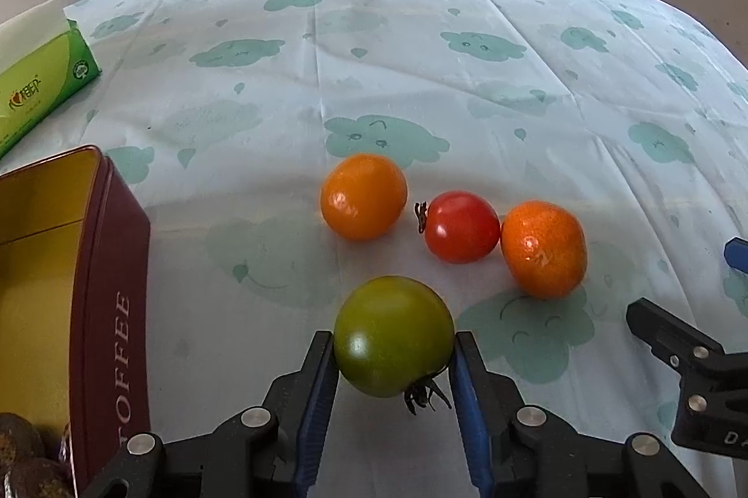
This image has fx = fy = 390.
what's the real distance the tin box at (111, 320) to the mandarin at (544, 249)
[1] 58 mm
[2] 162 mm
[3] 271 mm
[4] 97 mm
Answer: [2] 162 mm
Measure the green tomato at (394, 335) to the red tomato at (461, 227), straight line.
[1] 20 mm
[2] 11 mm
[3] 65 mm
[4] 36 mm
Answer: [3] 65 mm
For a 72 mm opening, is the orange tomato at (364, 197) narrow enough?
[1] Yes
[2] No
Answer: [1] Yes
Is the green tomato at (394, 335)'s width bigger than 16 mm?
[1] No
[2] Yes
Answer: [2] Yes
